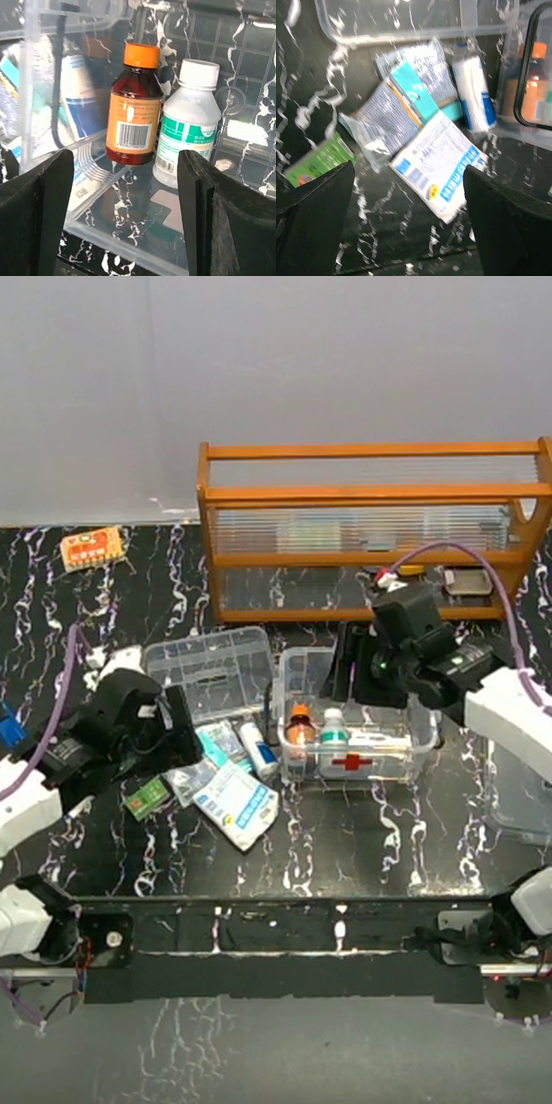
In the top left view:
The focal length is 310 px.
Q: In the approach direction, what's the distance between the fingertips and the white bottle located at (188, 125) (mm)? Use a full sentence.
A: Counting only the direction the gripper points, the white bottle located at (188, 125) is ahead of the jaw tips by 60 mm.
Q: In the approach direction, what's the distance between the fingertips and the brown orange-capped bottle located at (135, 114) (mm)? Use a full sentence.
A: Counting only the direction the gripper points, the brown orange-capped bottle located at (135, 114) is ahead of the jaw tips by 79 mm.
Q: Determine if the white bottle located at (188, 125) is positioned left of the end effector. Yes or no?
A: no
